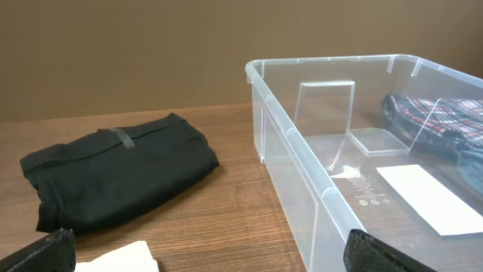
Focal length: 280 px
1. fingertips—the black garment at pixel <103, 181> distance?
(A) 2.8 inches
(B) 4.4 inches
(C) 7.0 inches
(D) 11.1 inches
(D) 11.1 inches
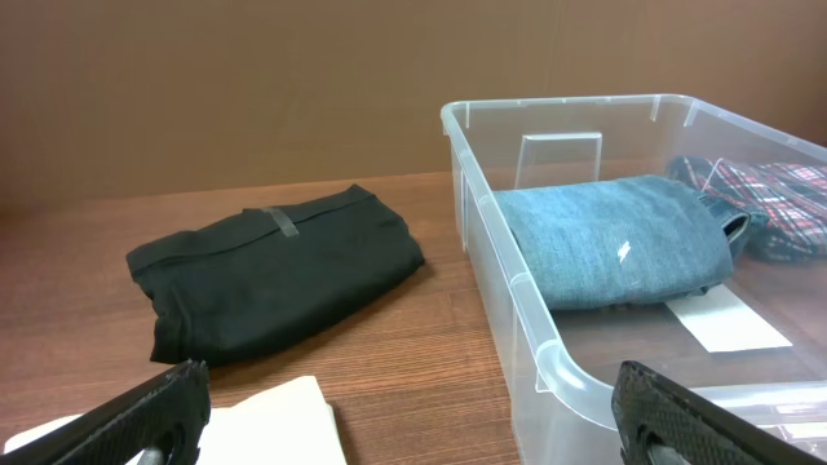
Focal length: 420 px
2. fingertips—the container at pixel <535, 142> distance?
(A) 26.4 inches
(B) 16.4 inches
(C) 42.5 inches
(B) 16.4 inches
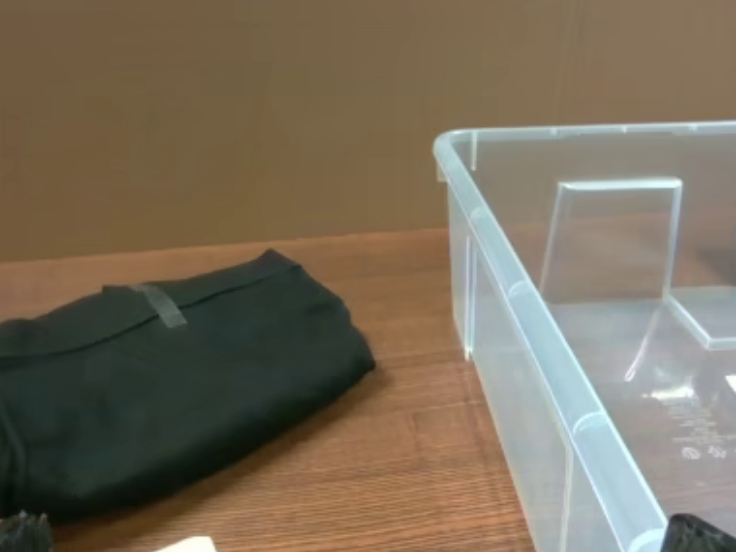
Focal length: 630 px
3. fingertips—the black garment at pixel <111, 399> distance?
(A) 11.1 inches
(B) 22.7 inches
(A) 11.1 inches
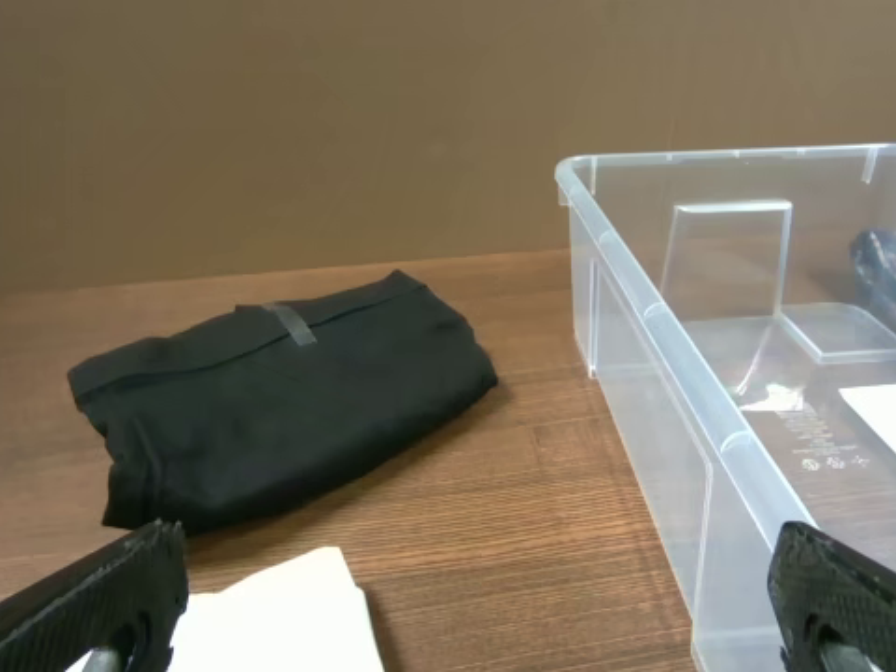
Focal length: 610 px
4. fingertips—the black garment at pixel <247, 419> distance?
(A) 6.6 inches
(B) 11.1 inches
(B) 11.1 inches
